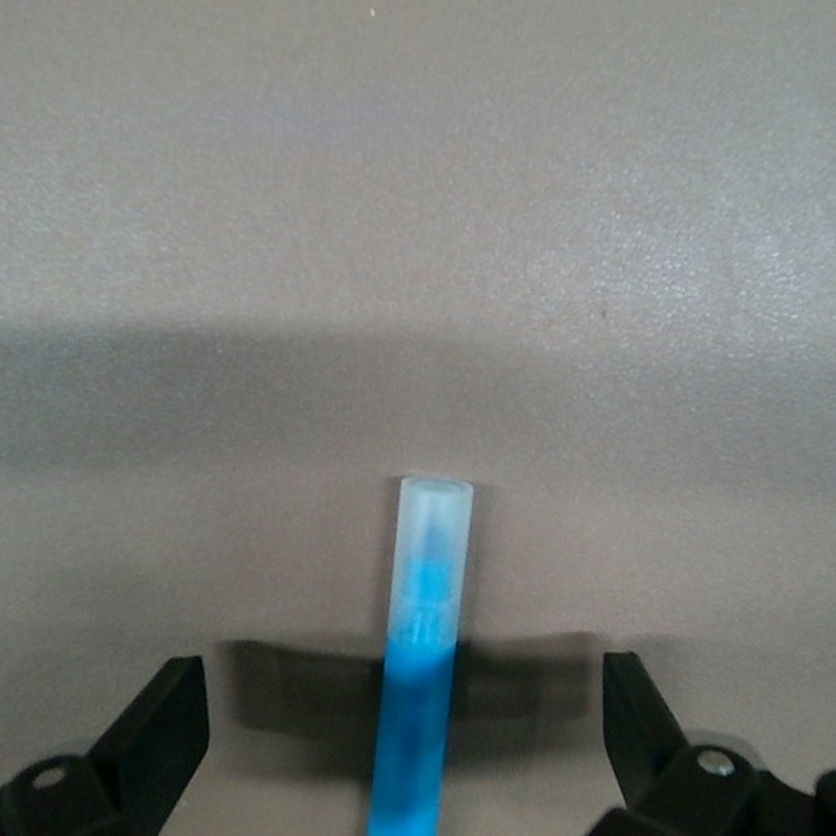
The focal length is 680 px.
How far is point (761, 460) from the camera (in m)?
0.147
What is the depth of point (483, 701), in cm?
15.4
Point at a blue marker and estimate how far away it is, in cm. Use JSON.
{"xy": [432, 532], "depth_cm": 14.3}
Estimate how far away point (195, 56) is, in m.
0.135
